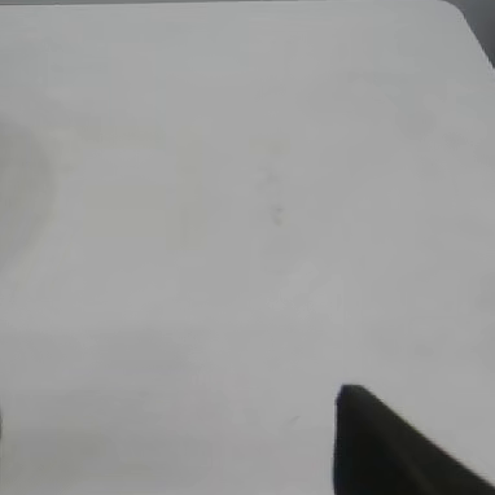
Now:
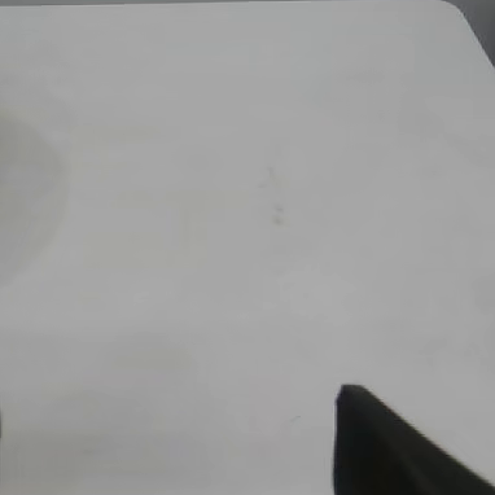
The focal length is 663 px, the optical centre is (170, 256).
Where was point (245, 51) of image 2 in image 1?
[240, 50]
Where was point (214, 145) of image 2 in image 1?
[208, 144]
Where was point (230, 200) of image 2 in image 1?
[224, 198]
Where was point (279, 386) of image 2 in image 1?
[274, 388]
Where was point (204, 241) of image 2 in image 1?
[197, 240]
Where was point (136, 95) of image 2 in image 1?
[129, 94]
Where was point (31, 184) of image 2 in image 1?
[21, 183]
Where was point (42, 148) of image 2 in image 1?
[32, 147]
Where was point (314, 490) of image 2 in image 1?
[310, 494]
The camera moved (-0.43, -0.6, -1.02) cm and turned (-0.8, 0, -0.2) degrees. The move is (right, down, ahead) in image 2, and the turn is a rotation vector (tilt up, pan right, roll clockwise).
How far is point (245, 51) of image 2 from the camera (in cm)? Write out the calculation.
In image 1: (240, 50)
Lens distortion: small
Without the rotation = (240, 50) rotated by (0.8, 0, 0.2) degrees = (241, 40)
Parallax in y = 40 - 51 = -11 px
Pixels from centre = 40 - 256 = -216 px
Depth = (focal length * move down - pixels from centre * move ahead) / parallax = (663 * (-0.6) - (-216) * (-1.02)) / (-11) = (-397.8 - 220.32) / (-11) = -618.12 / (-11) = 56.2 cm
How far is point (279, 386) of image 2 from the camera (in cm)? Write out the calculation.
In image 1: (274, 388)
Lens distortion: small
Without the rotation = (274, 388) rotated by (0.8, 0, 0.2) degrees = (273, 379)
Parallax in y = 379 - 386 = -7 px, too small to triangulate
Depth ~ 35.3 cm
